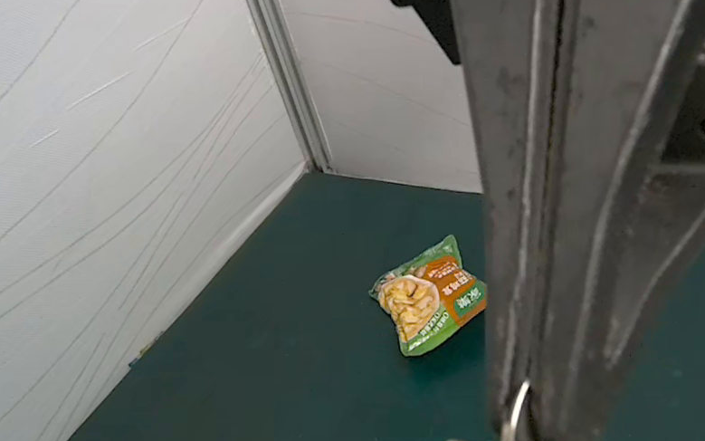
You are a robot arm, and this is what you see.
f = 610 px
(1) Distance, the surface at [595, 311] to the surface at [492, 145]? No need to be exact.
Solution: 26 mm.
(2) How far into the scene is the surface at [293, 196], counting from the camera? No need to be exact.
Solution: 972 mm.
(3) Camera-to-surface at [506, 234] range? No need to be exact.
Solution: 80 mm.
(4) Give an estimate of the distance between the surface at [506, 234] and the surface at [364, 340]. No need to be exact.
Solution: 639 mm.
